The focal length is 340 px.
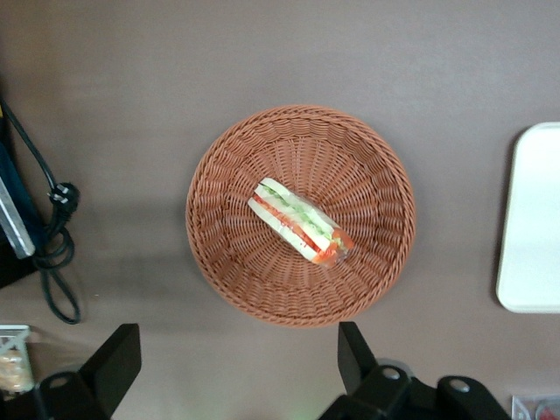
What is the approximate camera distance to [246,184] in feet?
1.544

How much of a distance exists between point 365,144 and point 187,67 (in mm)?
256

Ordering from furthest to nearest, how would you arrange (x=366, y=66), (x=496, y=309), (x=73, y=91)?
(x=496, y=309) > (x=73, y=91) > (x=366, y=66)

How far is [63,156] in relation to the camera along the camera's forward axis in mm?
491

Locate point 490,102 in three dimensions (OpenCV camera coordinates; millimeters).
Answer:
(270, -145, 438)

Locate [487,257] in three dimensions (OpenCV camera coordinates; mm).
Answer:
(297, 62, 487)

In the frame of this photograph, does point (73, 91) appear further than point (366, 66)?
Yes

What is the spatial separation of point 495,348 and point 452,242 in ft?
0.624

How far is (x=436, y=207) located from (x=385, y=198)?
0.083 m

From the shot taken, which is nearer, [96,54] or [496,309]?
[96,54]

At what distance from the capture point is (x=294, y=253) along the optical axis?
48.3 centimetres

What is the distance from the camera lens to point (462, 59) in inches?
16.86

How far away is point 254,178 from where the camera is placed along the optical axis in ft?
1.537

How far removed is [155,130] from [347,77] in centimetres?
27.2

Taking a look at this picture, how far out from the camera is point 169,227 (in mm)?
506

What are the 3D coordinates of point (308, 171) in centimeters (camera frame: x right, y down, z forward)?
(3.5, -5.8, 46.1)

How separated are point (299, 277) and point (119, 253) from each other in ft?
0.918

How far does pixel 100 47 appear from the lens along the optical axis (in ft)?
1.486

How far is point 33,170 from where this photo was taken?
49.7 cm

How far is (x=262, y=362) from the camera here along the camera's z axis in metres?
0.552

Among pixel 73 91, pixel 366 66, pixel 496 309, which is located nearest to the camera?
pixel 366 66

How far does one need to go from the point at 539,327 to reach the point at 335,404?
0.578 meters

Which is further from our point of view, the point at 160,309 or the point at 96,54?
the point at 160,309
